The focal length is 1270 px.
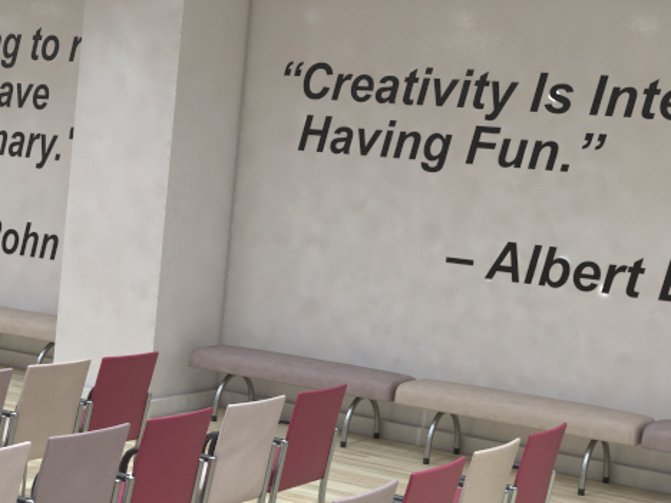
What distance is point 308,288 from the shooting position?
10.2m

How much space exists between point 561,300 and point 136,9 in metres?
4.01

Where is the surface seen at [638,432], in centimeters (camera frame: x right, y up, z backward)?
(199, -119, -827)

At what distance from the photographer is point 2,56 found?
1200 centimetres

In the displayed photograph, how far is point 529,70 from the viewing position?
30.3 ft

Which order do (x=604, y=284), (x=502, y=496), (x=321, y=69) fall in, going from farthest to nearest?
1. (x=321, y=69)
2. (x=604, y=284)
3. (x=502, y=496)

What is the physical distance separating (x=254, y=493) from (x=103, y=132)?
477 centimetres

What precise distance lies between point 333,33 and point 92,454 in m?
5.71

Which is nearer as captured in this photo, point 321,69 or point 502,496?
point 502,496

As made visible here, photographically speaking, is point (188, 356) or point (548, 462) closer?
point (548, 462)

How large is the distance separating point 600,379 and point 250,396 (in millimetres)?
2938

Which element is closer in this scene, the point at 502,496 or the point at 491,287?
the point at 502,496

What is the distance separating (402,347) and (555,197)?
1702 millimetres

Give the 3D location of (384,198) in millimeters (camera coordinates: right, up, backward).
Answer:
(387, 413, -9875)

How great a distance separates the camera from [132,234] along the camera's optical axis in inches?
397

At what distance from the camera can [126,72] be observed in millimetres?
10110

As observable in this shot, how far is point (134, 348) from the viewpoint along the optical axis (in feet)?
33.0

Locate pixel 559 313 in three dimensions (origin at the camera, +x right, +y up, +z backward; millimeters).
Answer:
(1622, -447, -9112)

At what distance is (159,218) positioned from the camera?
9.94 meters

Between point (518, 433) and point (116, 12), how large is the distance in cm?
453

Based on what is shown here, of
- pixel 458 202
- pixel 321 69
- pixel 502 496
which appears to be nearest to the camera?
pixel 502 496

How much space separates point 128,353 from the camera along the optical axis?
10.1m

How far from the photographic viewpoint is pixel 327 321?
10149 mm
